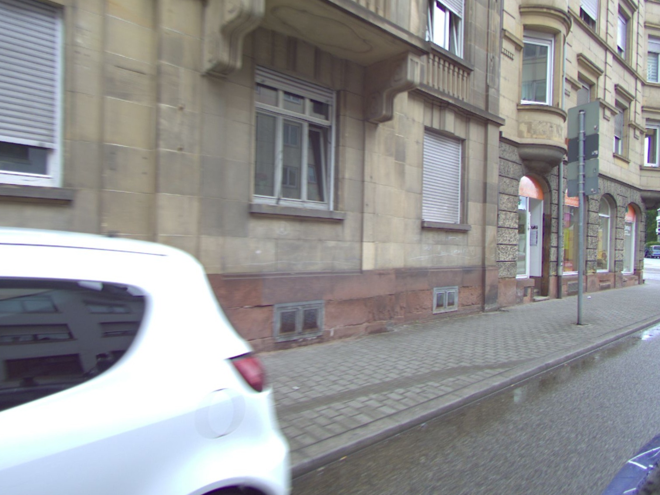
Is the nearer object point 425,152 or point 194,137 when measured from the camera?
point 194,137

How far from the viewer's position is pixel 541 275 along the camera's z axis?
40.9ft

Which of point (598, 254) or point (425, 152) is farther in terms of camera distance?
point (598, 254)

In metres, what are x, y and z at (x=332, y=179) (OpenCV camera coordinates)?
(0.03, -0.98, 6.47)

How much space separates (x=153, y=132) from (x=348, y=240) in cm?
311

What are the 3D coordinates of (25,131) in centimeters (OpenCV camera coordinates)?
(-294, -108, 395)

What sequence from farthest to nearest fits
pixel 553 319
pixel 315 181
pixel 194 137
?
pixel 553 319 → pixel 315 181 → pixel 194 137

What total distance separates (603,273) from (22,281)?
17202 mm

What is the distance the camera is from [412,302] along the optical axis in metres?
7.94

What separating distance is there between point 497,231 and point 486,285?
47.4 inches

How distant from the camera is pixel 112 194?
4.29 m

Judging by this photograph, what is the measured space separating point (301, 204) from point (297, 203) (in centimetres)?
7

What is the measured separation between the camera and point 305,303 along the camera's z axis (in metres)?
5.87

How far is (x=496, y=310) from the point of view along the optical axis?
387 inches

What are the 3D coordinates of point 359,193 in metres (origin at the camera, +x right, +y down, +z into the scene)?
(0.44, -0.78, 6.66)

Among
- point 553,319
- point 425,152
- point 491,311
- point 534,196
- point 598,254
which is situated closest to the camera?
point 425,152

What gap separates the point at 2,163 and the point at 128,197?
3.83 feet

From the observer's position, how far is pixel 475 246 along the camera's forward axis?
9.50 m

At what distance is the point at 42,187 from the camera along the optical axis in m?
3.85

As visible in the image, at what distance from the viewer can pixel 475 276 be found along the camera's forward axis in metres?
9.43

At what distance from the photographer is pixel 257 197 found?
18.5ft

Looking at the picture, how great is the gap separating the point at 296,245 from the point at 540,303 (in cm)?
769

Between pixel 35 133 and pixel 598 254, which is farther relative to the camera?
pixel 598 254
